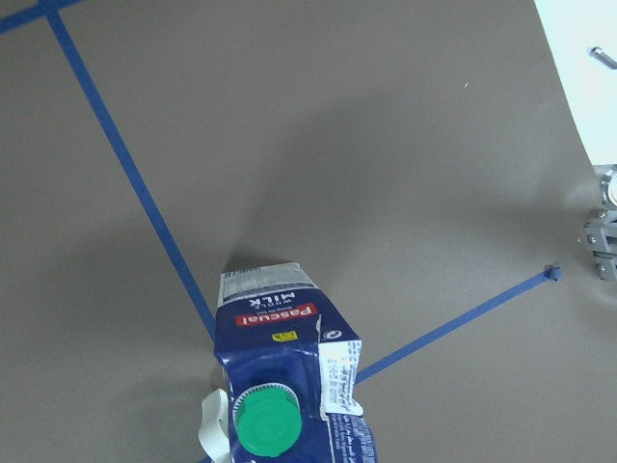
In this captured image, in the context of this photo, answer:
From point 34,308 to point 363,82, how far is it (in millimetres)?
354

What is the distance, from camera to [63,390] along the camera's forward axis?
380 mm

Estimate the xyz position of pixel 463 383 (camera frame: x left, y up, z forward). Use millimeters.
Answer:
(-158, -153, 459)

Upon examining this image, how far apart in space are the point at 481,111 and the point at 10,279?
0.460m

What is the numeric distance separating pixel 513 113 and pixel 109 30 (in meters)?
0.392

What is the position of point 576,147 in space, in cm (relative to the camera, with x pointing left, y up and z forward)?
(-28.5, 9.3, 47.8)

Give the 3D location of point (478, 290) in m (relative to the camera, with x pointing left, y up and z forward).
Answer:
(-0.174, -0.058, 0.460)

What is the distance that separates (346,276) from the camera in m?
0.431

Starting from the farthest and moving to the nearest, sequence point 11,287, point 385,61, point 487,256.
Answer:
point 487,256, point 385,61, point 11,287

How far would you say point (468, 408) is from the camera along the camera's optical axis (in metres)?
0.461

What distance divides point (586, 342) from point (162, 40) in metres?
0.526

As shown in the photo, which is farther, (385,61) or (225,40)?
(385,61)

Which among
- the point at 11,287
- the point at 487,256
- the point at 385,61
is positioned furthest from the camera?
the point at 487,256

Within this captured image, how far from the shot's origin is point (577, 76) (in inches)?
18.62

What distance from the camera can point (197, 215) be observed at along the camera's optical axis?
399 mm

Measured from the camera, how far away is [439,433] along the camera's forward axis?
455 millimetres

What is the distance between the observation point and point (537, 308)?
47.5cm

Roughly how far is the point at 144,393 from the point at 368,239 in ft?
0.808

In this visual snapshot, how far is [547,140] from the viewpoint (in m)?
0.471

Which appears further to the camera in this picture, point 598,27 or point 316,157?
point 598,27

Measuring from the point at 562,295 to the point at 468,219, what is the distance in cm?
13.9

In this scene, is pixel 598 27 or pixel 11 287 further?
pixel 598 27

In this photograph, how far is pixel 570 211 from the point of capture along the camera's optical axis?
478mm
